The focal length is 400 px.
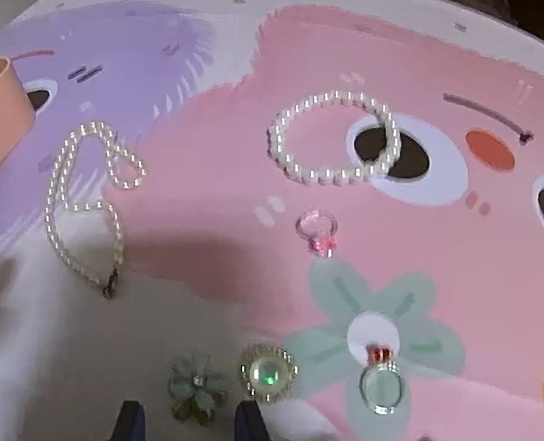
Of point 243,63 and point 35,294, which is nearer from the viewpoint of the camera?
point 35,294

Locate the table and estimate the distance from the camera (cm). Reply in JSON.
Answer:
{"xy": [161, 317], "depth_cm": 14.2}

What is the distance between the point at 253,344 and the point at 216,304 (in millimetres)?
22

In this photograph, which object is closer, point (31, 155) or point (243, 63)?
point (31, 155)

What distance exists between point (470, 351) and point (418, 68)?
0.20 m

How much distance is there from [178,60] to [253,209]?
0.490 feet

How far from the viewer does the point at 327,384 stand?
0.13 meters

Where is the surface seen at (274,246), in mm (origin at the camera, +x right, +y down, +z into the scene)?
(1, 11, 162)

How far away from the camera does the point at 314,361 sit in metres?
0.13

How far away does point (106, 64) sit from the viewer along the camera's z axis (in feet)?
0.87

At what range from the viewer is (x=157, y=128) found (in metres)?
0.21

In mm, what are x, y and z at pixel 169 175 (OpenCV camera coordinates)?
(-49, -23, 187)

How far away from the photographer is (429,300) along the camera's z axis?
150 mm

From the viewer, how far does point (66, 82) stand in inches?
9.98

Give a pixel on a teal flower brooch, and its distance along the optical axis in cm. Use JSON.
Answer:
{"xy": [197, 384], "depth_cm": 12.6}

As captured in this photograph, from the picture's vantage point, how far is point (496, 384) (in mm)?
129

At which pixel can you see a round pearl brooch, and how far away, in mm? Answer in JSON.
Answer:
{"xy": [266, 372], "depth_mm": 130}

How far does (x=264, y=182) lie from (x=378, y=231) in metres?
0.06

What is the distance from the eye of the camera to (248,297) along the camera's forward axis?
0.485 feet

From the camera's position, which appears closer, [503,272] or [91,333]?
[91,333]
